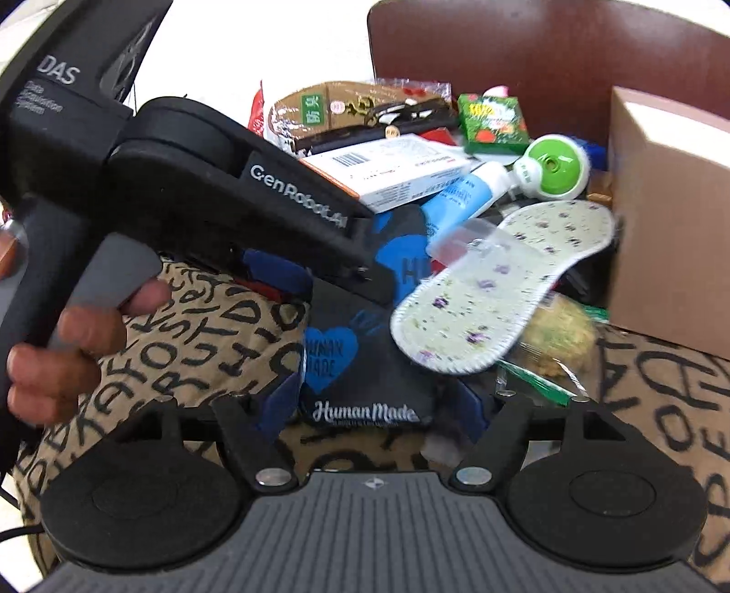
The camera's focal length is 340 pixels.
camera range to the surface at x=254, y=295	24.5 centimeters.
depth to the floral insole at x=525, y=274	17.4 centimeters.
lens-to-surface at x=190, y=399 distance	17.5 centimeters.
